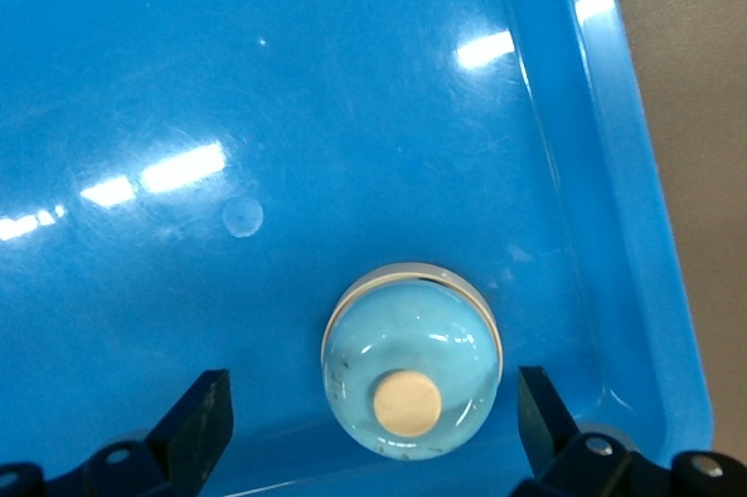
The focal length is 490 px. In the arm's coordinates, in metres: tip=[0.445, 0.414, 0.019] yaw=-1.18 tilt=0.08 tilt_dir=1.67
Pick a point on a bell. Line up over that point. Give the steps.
Bell: at (412, 376)
Going straight down, the gripper lands at: (373, 376)
Error right in the picture ≈ 0.015 m
Error up in the picture ≈ 0.008 m
Picture right, in the arm's axes = (cos(yaw), sin(yaw)) = (cos(-1.18), sin(-1.18)) = (0.381, -0.925)
Picture up, in the arm's axes = (-sin(yaw), cos(yaw)) = (0.925, 0.381)
Move = error right × picture right + error up × picture up = 0.015 × (0.381, -0.925) + 0.008 × (0.925, 0.381) = (0.013, -0.011) m
Goal = tip + move = (0.445, 0.414) + (0.013, -0.011) = (0.458, 0.403) m
Distance to move = √(0.013² + (-0.011)²) = 0.017 m
Lined up before the move (within 0.02 m)? 0.017 < 0.02, so yes
